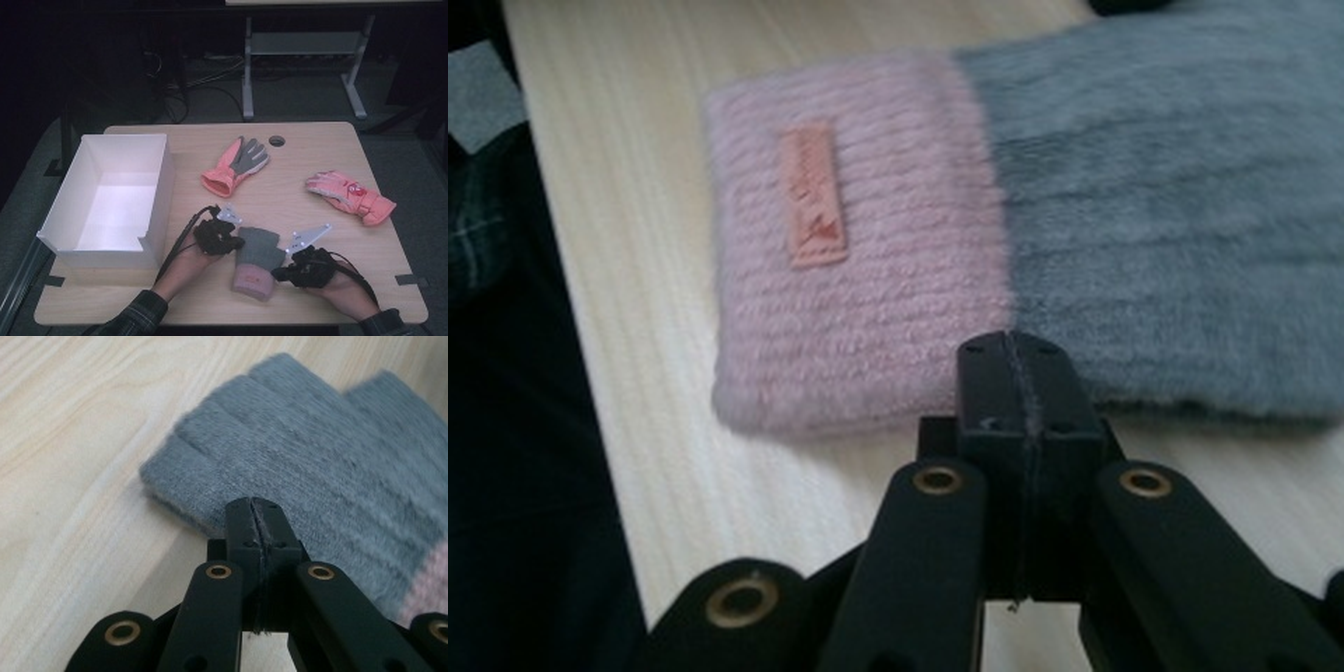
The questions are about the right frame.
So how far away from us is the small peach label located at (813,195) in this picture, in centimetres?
12.7 cm from the camera.

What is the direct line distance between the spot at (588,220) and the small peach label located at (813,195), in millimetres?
Close to 89 mm.

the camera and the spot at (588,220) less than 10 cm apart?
no

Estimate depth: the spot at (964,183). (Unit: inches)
I'd estimate 4.9 in.

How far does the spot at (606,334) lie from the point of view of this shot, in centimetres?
16.4 cm.

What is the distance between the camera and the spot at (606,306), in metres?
Its depth is about 0.167 m.

